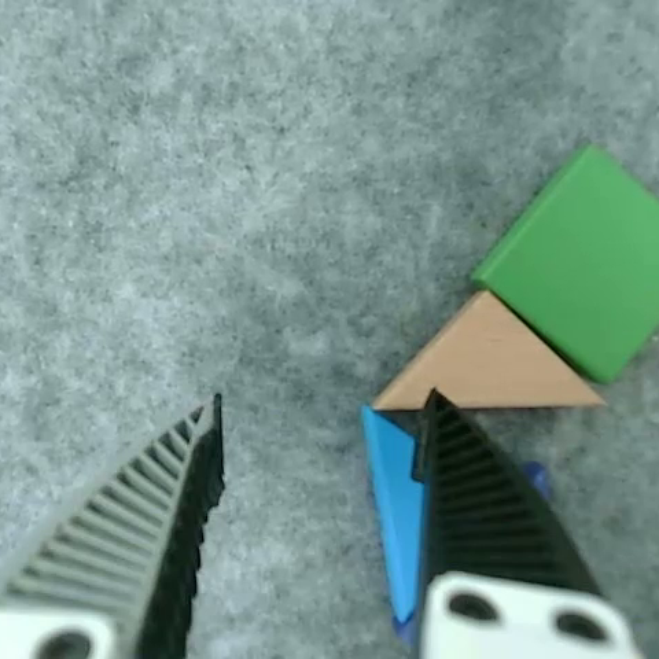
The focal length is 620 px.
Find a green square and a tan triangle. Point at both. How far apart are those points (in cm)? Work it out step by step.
Green square: at (595, 261), depth ≈ 12.6 cm
Tan triangle: at (493, 363), depth ≈ 12.8 cm
Gap across the image ≈ 2.9 cm
Depth gap = 12.8 − 12.6 = 0.2 cm
Total distance = √(gap across the image² + depth gap²) = √(2.9² + 0.2²) = 2.9 cm
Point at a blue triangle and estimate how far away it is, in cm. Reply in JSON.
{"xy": [394, 507], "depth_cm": 13.2}
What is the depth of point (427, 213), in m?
0.136
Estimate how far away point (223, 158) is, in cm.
13.4
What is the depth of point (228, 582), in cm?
14.2
